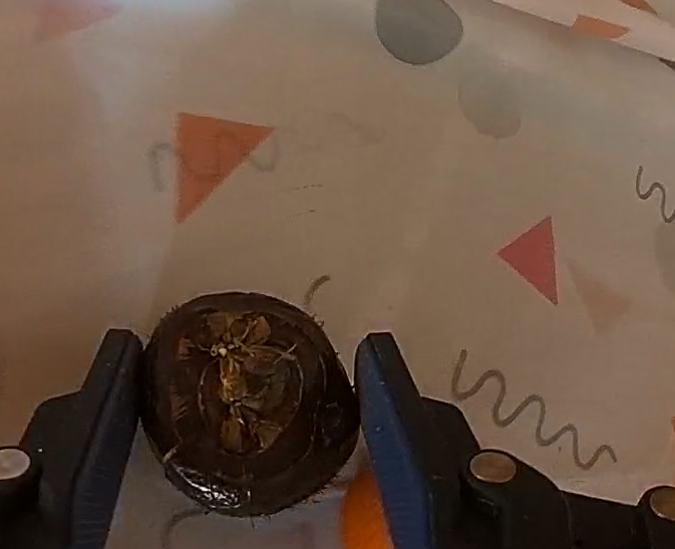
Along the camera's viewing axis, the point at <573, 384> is 17.7 centimetres out.
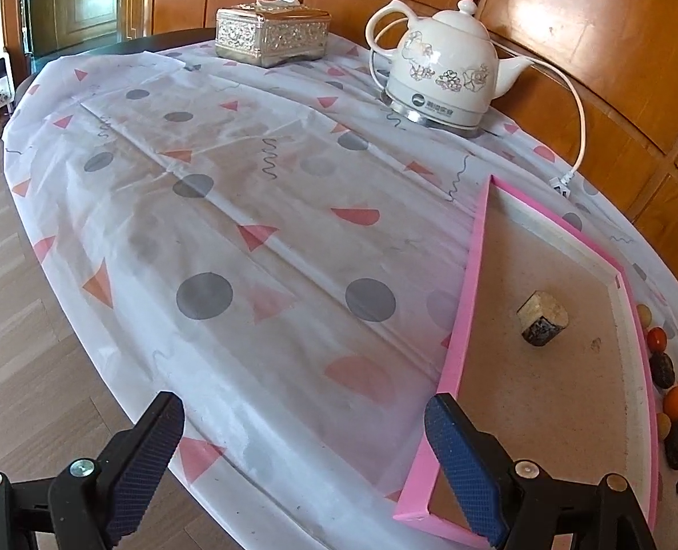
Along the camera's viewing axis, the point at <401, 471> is 14.2 centimetres out.
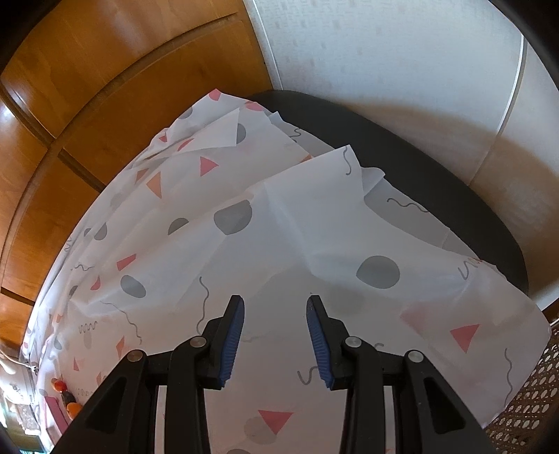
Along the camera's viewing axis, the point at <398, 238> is 16.2 centimetres out.
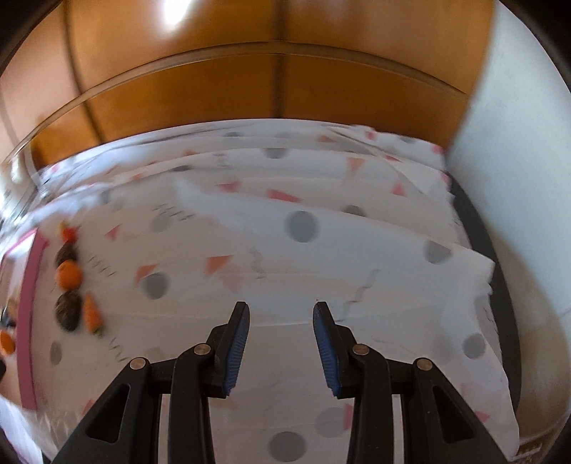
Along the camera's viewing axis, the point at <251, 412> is 14.2 centimetres out.
